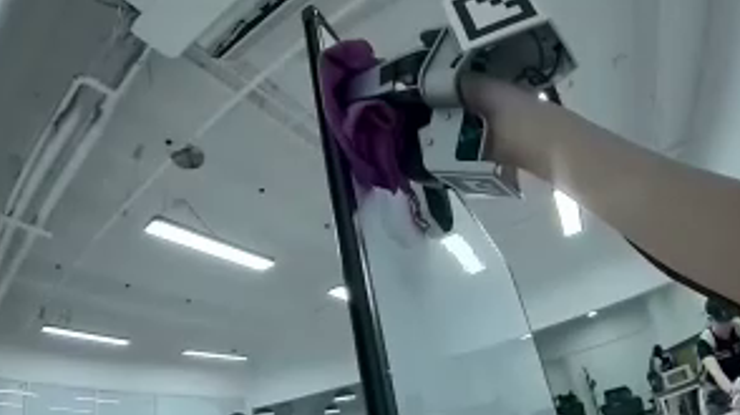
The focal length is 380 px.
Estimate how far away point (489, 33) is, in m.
0.23
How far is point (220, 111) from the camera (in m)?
1.93
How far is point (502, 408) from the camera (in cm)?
51.1
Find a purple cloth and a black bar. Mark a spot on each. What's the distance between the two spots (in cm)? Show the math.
Purple cloth: pixel (368, 132), depth ~ 31.6 cm
Black bar: pixel (346, 212), depth ~ 28.9 cm
Gap across the image ~ 7.6 cm
Depth gap = 31.6 - 28.9 = 2.7 cm
Straight-line distance = sqrt(gap across the image**2 + depth gap**2) = sqrt(7.6**2 + 2.7**2) = 8.1 cm
